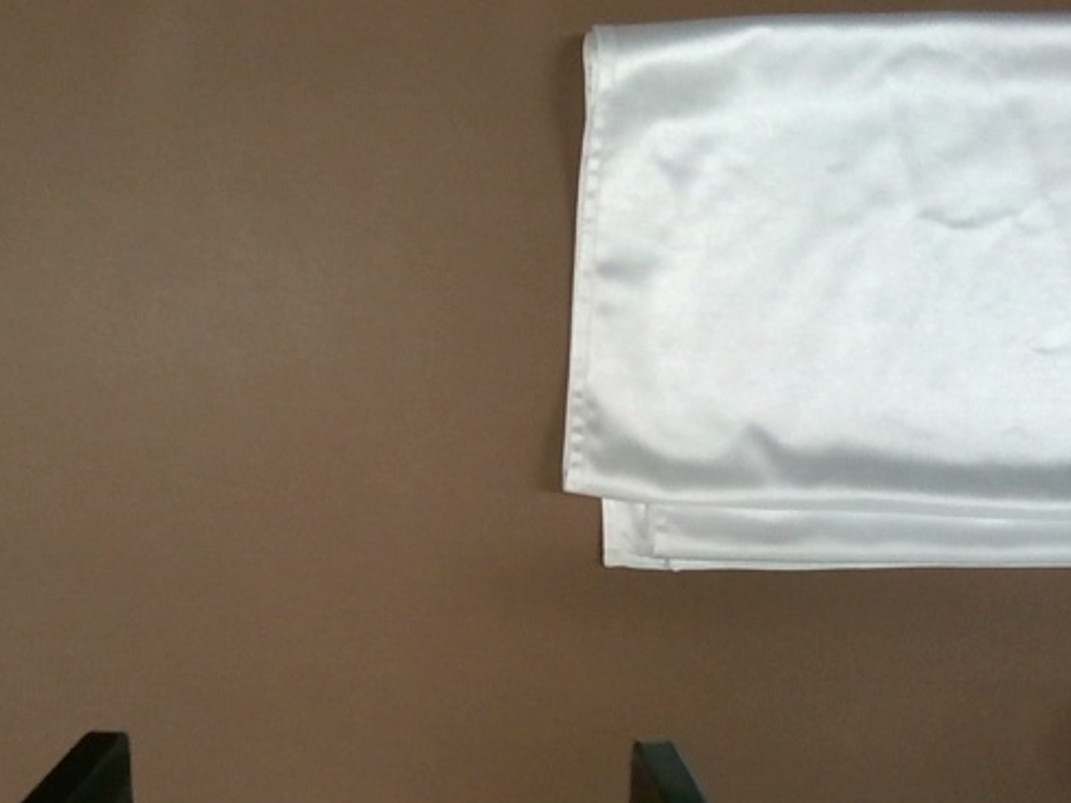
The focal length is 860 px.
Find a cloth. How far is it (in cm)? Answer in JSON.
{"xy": [852, 322], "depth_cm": 56.7}
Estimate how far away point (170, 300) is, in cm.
58.6
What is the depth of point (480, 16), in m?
0.560
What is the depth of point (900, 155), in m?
0.554
